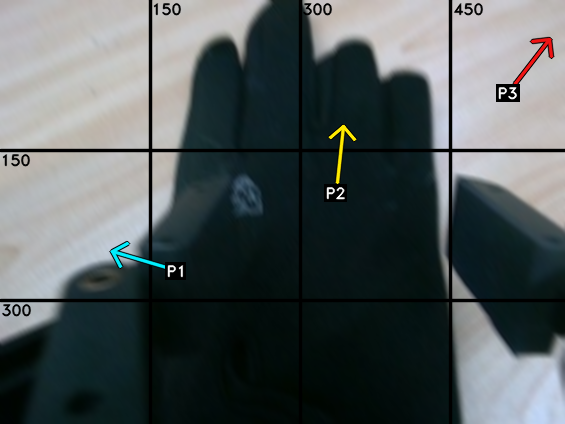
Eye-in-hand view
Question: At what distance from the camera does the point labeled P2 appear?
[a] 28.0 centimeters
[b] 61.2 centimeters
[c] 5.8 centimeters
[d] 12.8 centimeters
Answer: d

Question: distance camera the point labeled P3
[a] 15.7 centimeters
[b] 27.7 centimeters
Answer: a

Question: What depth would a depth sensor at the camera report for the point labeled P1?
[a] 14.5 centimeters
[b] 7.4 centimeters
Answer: a

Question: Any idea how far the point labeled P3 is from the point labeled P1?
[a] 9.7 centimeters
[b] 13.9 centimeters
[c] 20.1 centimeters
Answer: c

